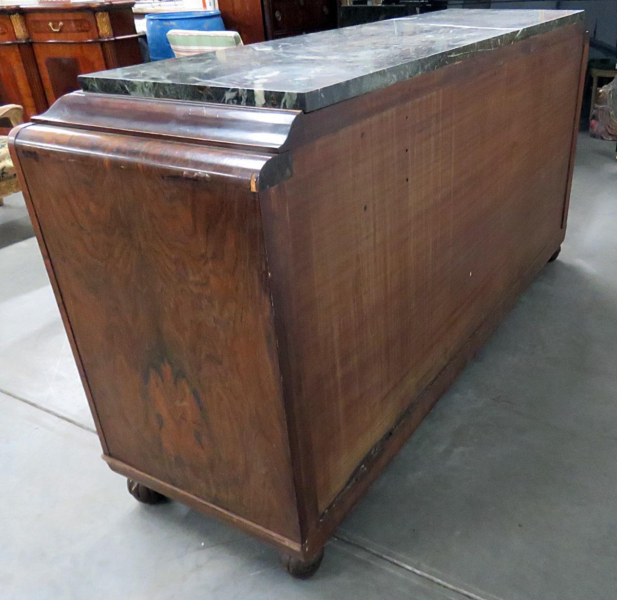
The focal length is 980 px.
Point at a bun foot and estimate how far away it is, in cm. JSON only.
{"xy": [301, 565], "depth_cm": 265.9}
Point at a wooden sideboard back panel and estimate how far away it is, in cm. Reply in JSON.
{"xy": [413, 238], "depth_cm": 279.4}
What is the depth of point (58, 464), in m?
3.224
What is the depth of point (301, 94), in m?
2.214
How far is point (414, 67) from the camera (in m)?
2.575
